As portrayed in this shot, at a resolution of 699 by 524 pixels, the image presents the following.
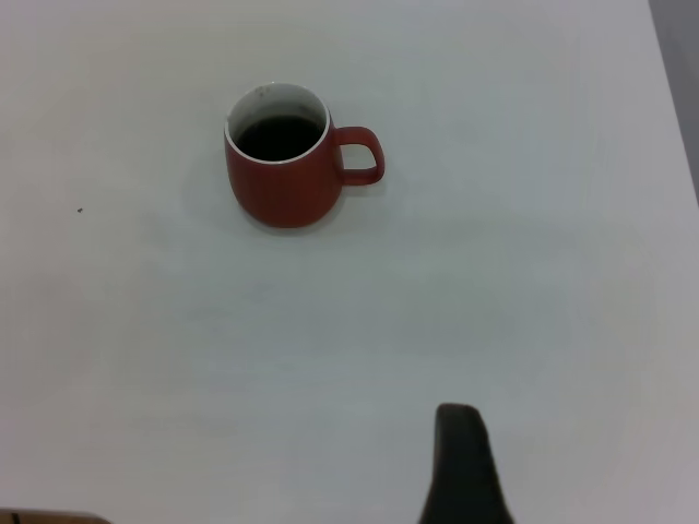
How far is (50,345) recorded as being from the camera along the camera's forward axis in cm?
51.8

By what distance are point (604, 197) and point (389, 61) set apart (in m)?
0.246

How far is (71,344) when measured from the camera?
51.8 cm

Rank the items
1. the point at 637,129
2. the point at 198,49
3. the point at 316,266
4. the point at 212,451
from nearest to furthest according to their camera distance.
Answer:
the point at 212,451 → the point at 316,266 → the point at 637,129 → the point at 198,49

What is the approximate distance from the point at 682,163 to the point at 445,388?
1.016ft

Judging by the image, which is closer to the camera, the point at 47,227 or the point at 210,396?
the point at 210,396

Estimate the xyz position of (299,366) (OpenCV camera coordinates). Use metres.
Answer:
(-0.033, 0.076, 0.508)

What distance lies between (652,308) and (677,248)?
0.212ft

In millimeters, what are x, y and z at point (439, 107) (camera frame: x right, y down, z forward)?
(91, -153, 635)

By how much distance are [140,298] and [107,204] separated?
0.329 feet

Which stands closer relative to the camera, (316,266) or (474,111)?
(316,266)

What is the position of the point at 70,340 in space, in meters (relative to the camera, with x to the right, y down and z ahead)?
(-0.212, 0.056, 0.520)

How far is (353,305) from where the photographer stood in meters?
0.533

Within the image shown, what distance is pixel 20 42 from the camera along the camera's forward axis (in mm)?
681

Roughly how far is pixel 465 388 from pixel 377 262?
12.6 centimetres

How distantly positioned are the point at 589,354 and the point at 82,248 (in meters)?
0.417

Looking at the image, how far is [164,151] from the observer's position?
2.002 feet

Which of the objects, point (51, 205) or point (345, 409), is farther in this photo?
point (51, 205)

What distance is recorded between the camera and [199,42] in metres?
0.679

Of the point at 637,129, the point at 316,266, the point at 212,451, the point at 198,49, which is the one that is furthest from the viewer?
the point at 198,49

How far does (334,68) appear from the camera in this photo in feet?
2.168

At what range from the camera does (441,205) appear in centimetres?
57.9

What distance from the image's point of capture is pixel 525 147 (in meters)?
0.610
